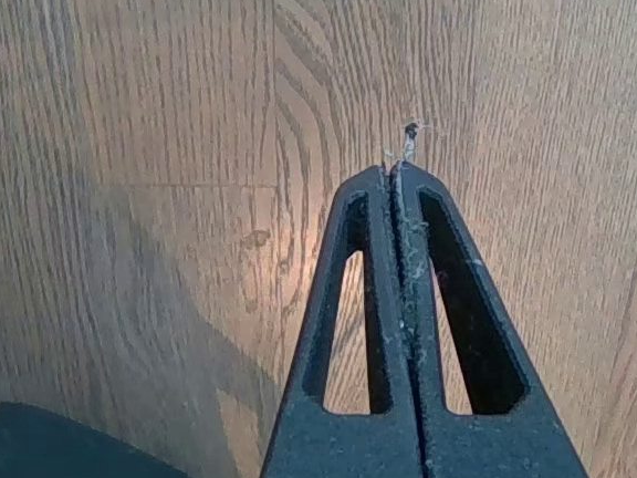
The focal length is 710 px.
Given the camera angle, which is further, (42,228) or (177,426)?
(177,426)

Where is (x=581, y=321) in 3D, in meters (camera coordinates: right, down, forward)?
(0.189, 0.060, 0.511)

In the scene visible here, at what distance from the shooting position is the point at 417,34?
1.410 ft

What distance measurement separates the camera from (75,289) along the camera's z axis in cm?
52.2

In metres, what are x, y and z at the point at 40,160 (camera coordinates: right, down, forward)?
(-0.187, -0.052, 0.479)

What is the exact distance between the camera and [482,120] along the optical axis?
450 millimetres

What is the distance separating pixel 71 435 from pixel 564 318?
0.361m

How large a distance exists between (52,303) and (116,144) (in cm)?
13.9

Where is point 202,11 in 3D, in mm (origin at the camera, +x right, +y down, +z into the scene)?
(-71, -138, 431)

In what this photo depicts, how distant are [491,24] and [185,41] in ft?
0.616

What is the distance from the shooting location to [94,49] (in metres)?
0.444

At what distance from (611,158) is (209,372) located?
327 mm

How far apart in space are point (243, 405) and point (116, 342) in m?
0.109

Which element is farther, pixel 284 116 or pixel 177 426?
pixel 177 426

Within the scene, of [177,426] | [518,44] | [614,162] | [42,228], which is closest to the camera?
[518,44]

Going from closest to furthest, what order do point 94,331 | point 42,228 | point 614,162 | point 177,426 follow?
1. point 614,162
2. point 42,228
3. point 94,331
4. point 177,426

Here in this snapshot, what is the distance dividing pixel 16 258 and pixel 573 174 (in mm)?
391

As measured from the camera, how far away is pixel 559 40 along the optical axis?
0.426 m

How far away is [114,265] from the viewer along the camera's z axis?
512 mm

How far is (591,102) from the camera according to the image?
1.449 feet

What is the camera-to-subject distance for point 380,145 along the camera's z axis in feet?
1.516

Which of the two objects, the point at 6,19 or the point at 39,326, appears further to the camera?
the point at 39,326

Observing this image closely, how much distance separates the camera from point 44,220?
0.499 metres
